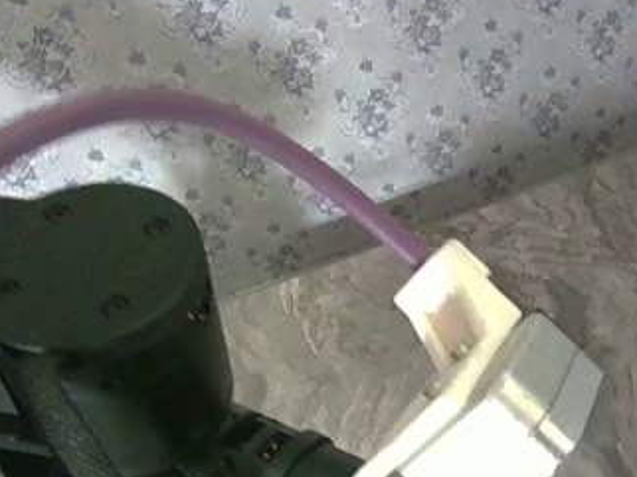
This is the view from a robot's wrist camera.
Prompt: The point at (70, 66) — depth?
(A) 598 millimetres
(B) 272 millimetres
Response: A

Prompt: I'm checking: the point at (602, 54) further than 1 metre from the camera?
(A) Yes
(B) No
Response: B

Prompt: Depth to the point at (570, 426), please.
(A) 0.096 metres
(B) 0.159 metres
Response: B

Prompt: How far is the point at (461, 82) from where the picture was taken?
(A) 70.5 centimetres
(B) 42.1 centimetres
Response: A

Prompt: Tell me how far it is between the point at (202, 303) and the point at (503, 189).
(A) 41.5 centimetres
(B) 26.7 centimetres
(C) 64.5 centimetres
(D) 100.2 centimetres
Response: C

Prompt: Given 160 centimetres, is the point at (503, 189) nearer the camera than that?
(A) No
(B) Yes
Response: B

